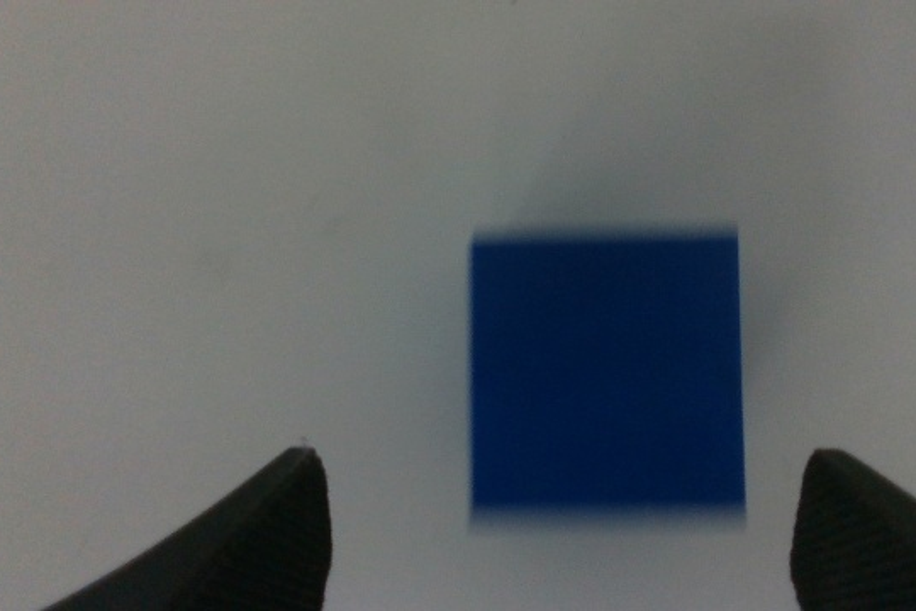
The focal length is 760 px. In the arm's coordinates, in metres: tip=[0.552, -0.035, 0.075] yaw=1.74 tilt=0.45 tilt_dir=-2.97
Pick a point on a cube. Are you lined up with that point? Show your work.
Cube: pixel (608, 374)
Going straight down, the gripper lands at: (551, 499)
Offset right in the image ≈ 0.010 m
Offset up in the image ≈ 0.023 m
Image right, in the arm's axes = (cos(yaw), sin(yaw)) = (cos(1.74), sin(1.74)) = (-0.168, 0.986)
Image up, in the arm's axes = (-sin(yaw), cos(yaw)) = (-0.986, -0.168)
Move = offset right × image right + offset up × image up = 0.010 × (-0.168, 0.986) + 0.023 × (-0.986, -0.168) = (-0.024, 0.006) m
Goal = tip + move = (0.552, -0.035) + (-0.024, 0.006) = (0.528, -0.029) m
Length of the move = √((-0.024)² + 0.006²) = 0.025 m
Lined up (within 0.02 m)? 0.025 ≥ 0.02, so no
